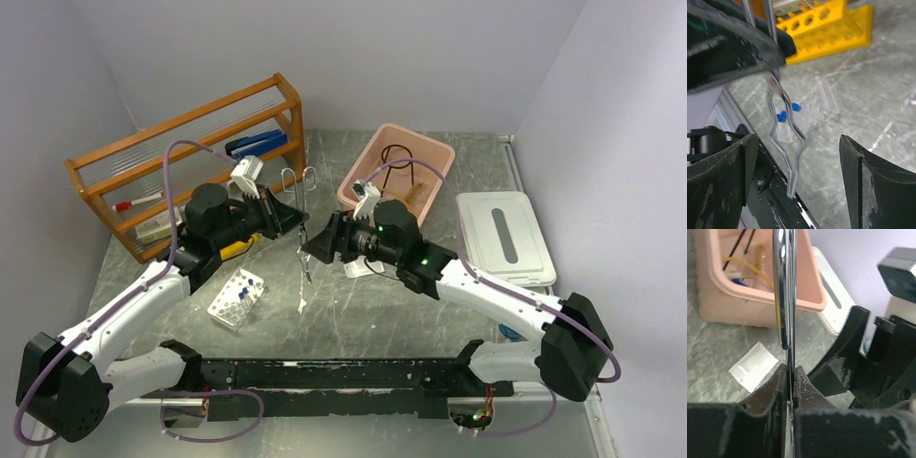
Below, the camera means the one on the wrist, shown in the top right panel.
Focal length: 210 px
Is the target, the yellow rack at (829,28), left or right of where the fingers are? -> right
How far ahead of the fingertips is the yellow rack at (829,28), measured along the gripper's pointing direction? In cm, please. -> around 25.1 centimetres
